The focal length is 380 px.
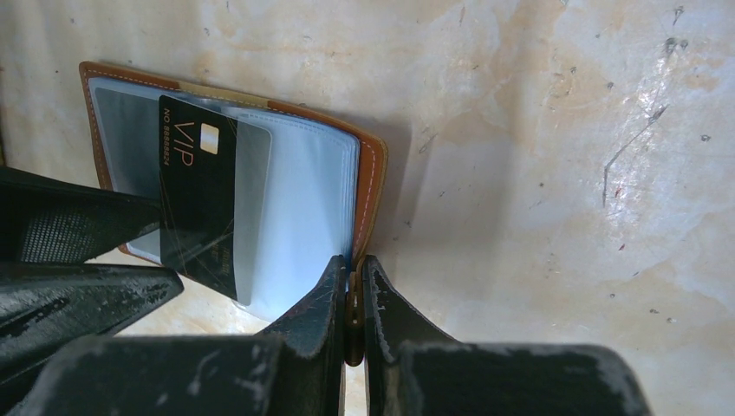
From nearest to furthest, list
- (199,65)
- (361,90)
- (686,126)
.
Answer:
1. (686,126)
2. (361,90)
3. (199,65)

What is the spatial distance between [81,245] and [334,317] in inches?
5.72

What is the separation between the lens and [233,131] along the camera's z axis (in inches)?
5.69

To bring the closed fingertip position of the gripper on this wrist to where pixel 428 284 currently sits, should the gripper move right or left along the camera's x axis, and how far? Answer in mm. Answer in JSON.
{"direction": "right", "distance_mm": 28}

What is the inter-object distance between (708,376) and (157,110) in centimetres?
22.6

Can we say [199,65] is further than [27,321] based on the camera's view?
Yes

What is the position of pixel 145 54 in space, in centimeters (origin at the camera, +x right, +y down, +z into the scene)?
(-9.7, -6.8, 16.2)

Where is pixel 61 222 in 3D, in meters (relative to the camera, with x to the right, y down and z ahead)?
(-0.131, 0.005, 0.158)

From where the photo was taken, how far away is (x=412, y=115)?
0.128m

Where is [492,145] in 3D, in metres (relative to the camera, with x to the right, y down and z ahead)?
(0.041, -0.021, 0.122)

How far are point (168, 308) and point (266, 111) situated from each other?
0.154 m

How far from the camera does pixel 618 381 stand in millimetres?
31

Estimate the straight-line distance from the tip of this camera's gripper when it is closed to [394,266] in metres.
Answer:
0.016

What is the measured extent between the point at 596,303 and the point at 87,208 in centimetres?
20.4

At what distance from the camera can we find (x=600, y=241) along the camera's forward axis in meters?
0.120

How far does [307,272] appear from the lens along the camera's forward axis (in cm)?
15.8

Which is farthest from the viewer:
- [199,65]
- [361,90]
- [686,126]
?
[199,65]

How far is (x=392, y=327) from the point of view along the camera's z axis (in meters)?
0.079

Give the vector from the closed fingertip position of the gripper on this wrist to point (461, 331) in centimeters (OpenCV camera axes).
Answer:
(4.2, 2.9, 0.3)

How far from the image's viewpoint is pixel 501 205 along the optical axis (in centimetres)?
12.8

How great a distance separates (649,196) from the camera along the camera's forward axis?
0.110 metres

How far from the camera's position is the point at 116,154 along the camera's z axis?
17.7cm

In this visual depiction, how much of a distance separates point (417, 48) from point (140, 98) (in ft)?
0.393

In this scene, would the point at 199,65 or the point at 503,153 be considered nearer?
the point at 503,153

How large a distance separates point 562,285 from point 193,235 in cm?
15.4

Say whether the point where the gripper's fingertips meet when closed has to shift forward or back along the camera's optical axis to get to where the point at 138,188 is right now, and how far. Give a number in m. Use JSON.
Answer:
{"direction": "forward", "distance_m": 0.030}
